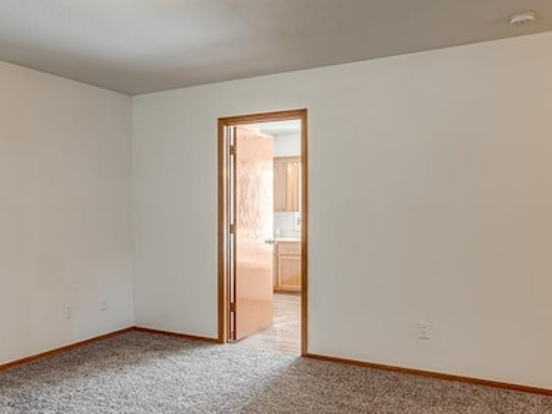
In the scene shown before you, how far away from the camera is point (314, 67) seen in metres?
4.25

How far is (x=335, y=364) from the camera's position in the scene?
13.6 feet

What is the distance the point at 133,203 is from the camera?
5.23 m

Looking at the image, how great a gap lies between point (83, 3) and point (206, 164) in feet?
7.20

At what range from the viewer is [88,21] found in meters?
3.09

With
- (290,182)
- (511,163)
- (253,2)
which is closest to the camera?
(253,2)

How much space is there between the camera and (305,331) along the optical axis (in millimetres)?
4335

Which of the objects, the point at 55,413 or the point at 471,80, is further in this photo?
the point at 471,80

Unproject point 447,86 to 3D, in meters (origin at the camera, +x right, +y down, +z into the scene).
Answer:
(1.27, -0.90, 3.81)

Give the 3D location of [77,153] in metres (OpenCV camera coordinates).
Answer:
(-1.86, -0.51, 4.60)

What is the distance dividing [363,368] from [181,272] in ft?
6.57

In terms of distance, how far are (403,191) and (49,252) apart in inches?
120

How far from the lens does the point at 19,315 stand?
406 centimetres

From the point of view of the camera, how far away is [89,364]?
406 centimetres

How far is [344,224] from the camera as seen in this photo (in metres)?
4.17

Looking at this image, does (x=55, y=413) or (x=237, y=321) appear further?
(x=237, y=321)

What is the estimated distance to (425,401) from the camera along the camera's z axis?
11.0ft

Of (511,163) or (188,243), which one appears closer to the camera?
(511,163)

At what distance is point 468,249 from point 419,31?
1.58m

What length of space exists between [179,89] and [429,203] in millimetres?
2652

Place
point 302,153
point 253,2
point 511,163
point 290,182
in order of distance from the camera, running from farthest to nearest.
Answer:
point 290,182 → point 302,153 → point 511,163 → point 253,2

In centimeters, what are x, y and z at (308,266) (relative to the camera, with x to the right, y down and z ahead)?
(27, 51, 431)

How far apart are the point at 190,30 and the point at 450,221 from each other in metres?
2.31
